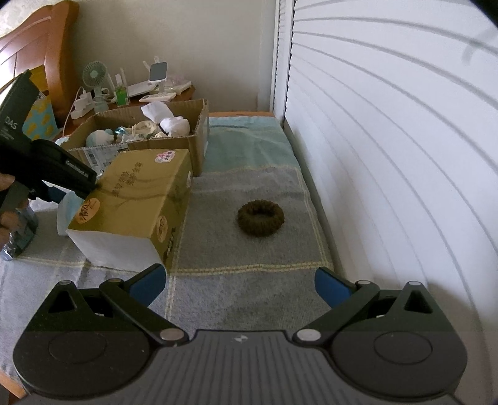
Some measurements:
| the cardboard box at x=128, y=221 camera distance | 18 cm |
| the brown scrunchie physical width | 5 cm |
